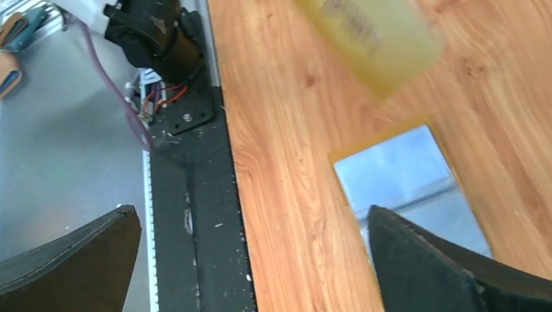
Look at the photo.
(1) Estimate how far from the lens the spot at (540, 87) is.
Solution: Seen from the camera, the spot at (540, 87) lies at a depth of 37.0 cm.
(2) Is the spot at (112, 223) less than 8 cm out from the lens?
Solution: No
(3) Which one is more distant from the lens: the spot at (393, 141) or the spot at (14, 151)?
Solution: Measured from the camera, the farther of the spot at (393, 141) and the spot at (14, 151) is the spot at (14, 151).
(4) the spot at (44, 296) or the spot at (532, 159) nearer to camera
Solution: Measured from the camera, the closer of the spot at (44, 296) and the spot at (532, 159) is the spot at (44, 296).
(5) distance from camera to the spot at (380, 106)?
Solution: The camera is separated from the spot at (380, 106) by 42.4 cm.
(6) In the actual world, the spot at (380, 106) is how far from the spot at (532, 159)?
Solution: The segment joining the spot at (380, 106) and the spot at (532, 159) has a length of 14.5 cm.
